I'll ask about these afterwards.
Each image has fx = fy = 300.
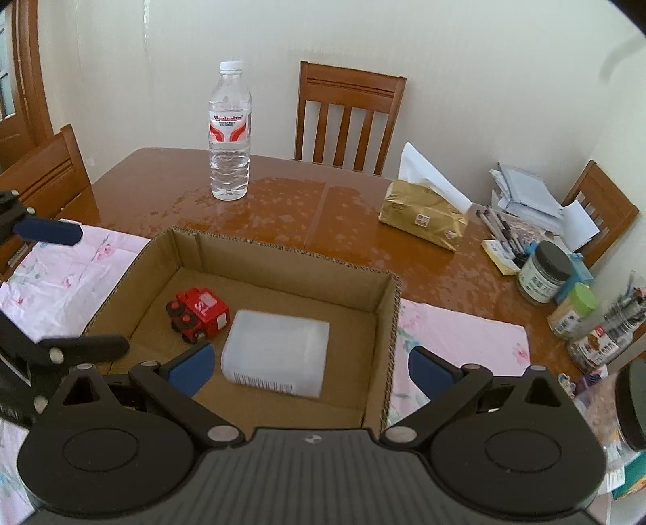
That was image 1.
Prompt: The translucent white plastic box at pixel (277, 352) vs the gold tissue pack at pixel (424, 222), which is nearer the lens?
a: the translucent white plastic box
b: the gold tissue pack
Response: a: the translucent white plastic box

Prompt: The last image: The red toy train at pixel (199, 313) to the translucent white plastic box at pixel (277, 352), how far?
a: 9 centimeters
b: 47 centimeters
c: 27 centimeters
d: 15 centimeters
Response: a: 9 centimeters

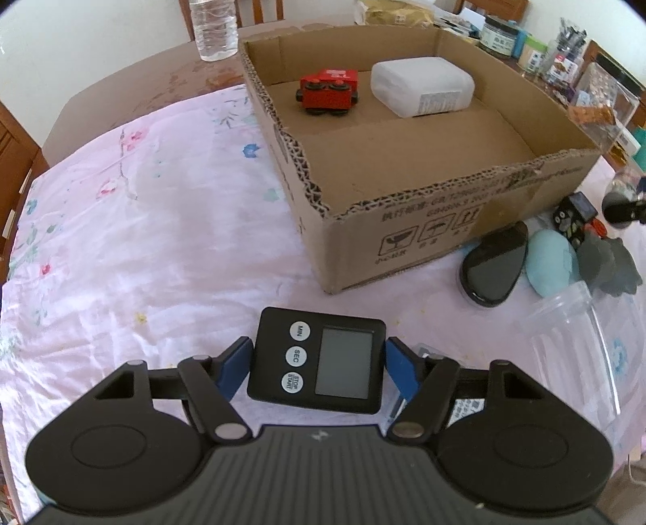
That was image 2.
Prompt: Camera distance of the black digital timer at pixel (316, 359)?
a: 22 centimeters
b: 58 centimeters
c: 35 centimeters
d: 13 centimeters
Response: d: 13 centimeters

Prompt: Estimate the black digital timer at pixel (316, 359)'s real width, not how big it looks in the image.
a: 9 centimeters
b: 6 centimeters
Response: b: 6 centimeters

